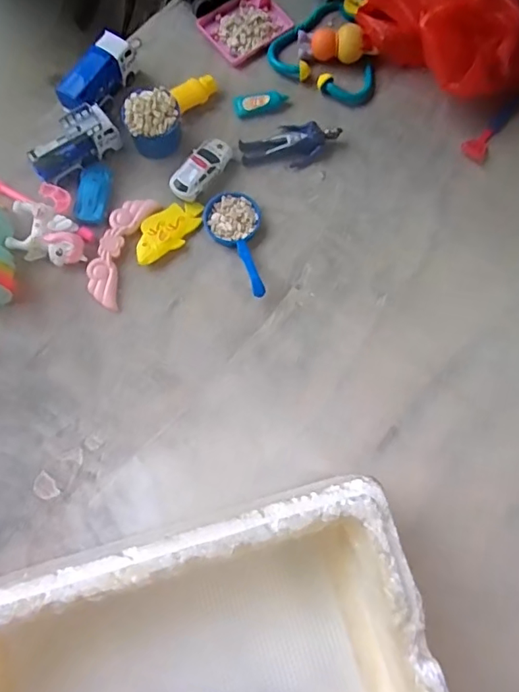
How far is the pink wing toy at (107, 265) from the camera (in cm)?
60.5
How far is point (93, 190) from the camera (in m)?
0.602
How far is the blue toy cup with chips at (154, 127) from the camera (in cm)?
60.7
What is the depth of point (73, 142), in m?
0.587
